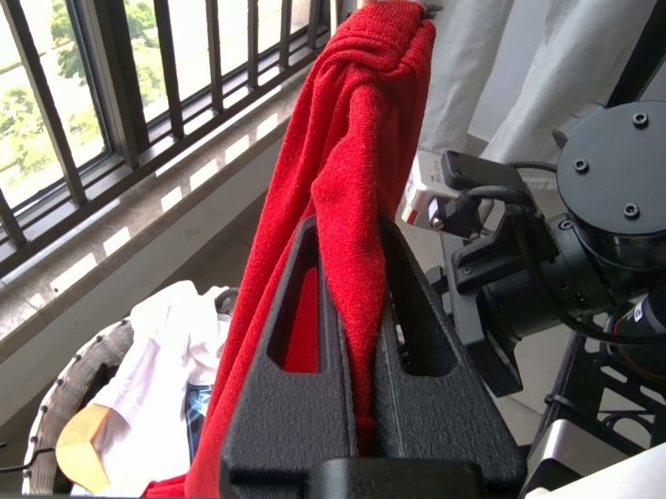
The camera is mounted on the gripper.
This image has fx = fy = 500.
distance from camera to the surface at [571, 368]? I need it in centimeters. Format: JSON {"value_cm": 62.0}
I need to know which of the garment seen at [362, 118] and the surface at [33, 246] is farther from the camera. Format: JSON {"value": "surface at [33, 246]"}
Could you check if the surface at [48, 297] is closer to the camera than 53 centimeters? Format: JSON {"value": false}
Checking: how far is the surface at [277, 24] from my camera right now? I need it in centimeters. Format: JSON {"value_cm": 123.7}
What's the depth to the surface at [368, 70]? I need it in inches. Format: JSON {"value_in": 4.3}
